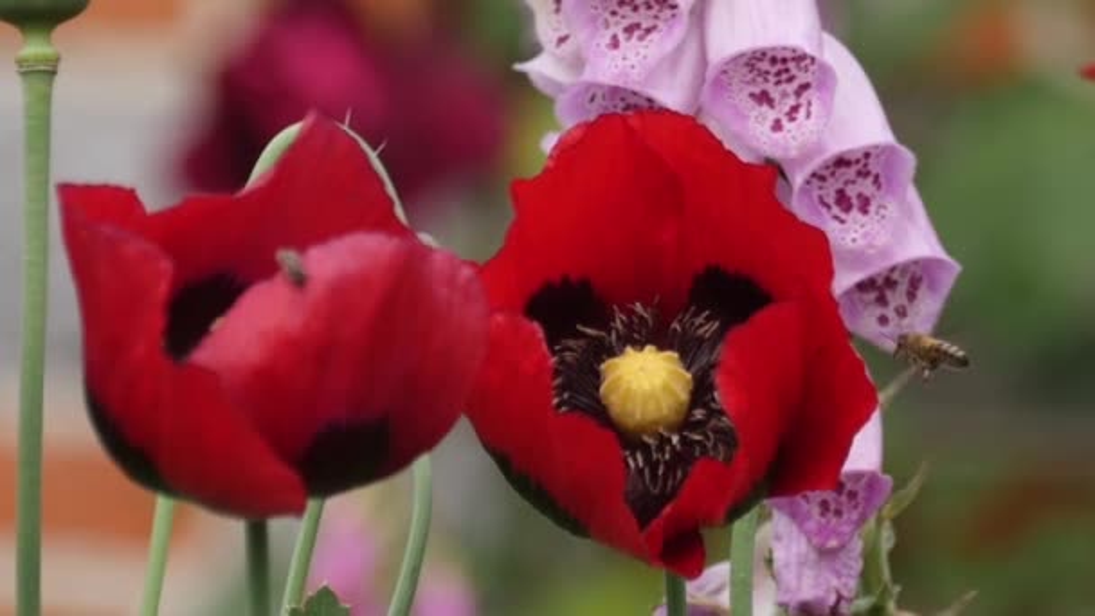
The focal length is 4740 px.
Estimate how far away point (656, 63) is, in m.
0.910
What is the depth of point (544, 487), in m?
0.797
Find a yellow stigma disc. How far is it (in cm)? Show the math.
Location: (645, 389)
Edge pixels: (602, 375), (687, 406)
Size in the image = √((687 − 602)² + (406 − 375)²) = 90 px
True size ≈ 1.6 cm
Distance = focal length × true size ÷ size in the image = 4740 × 1.6 ÷ 90 = 84.3 cm
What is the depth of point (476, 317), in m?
0.754
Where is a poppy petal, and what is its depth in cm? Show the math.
Location: (262, 209)
Edge pixels: (89, 217), (384, 184)
Size in the image = √((384 − 89)² + (217 − 184)²) = 297 px
True size ≈ 4.9 cm
Distance = focal length × true size ÷ size in the image = 4740 × 4.9 ÷ 297 = 78.2 cm
